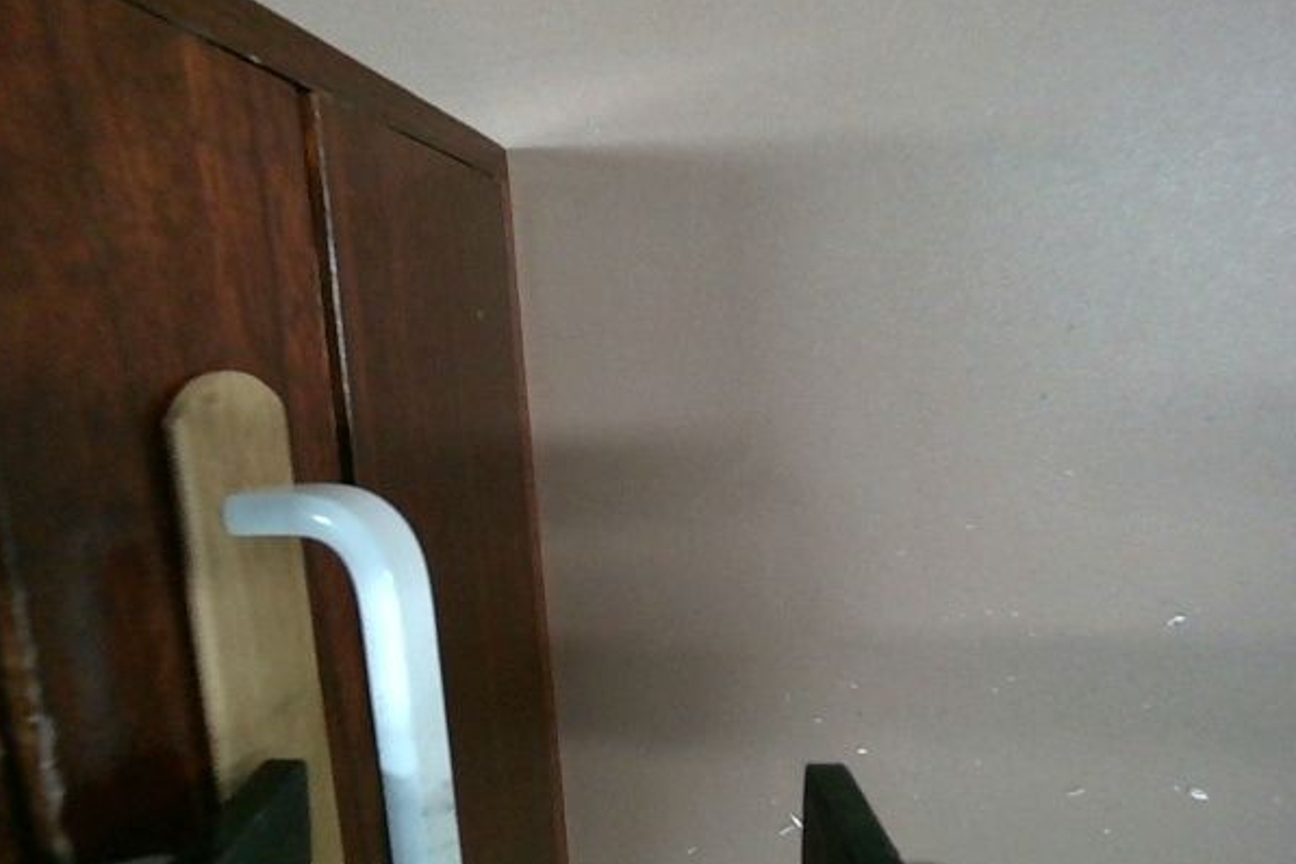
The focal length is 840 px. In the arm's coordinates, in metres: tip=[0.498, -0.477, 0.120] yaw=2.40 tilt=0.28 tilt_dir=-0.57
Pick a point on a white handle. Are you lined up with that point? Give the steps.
White handle: pixel (400, 721)
Where the gripper would land: (681, 620)
Offset right in the picture ≈ -0.016 m
Offset up in the picture ≈ 0.028 m (measured parallel to the ground, though from here the point appears below the landing spot)
Picture right, in the arm's axes = (cos(yaw), sin(yaw)) = (cos(2.40), sin(2.40)) = (-0.737, 0.675)
Picture up, in the arm's axes = (-sin(yaw), cos(yaw)) = (-0.675, -0.737)
Move = offset right × picture right + offset up × picture up = -0.016 × (-0.737, 0.675) + 0.028 × (-0.675, -0.737) = (-0.007, -0.031) m
New position = tip + move = (0.498, -0.477) + (-0.007, -0.031) = (0.491, -0.508) m
Distance to move = √((-0.007)² + (-0.031)²) = 0.032 m
Lined up (within 0.02 m)? 0.032 ≥ 0.02, so no
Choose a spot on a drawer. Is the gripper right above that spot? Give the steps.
Drawer: pixel (257, 678)
Where the gripper would land: (681, 620)
Offset right in the picture ≈ -0.045 m
Offset up in the picture ≈ 0.032 m (measured parallel to the ground, though from here the point appears below the landing spot)
Picture right, in the arm's axes = (cos(yaw), sin(yaw)) = (cos(2.40), sin(2.40)) = (-0.737, 0.675)
Picture up, in the arm's axes = (-sin(yaw), cos(yaw)) = (-0.675, -0.737)
Move = offset right × picture right + offset up × picture up = -0.045 × (-0.737, 0.675) + 0.032 × (-0.675, -0.737) = (0.012, -0.054) m
New position = tip + move = (0.498, -0.477) + (0.012, -0.054) = (0.510, -0.531) m
Distance to move = √(0.012² + (-0.054)²) = 0.055 m
Lined up (within 0.02 m)? 0.055 ≥ 0.02, so no
